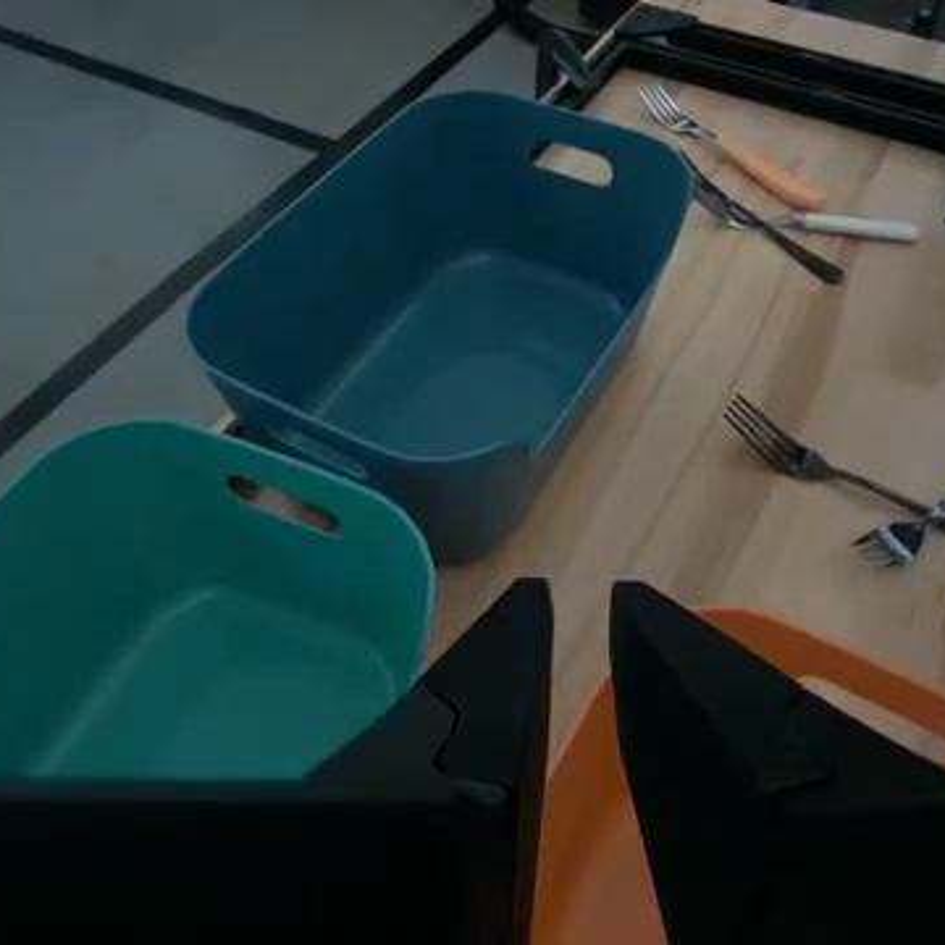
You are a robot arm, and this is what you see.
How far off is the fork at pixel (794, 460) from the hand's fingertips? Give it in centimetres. ~42.5 centimetres
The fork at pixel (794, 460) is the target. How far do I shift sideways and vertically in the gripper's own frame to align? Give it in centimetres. 15.2 centimetres right and 10.5 centimetres down
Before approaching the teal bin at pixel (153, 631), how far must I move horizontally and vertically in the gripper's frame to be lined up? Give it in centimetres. 19.6 centimetres left and 16.3 centimetres down
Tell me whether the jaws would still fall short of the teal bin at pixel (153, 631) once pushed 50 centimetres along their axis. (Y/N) N
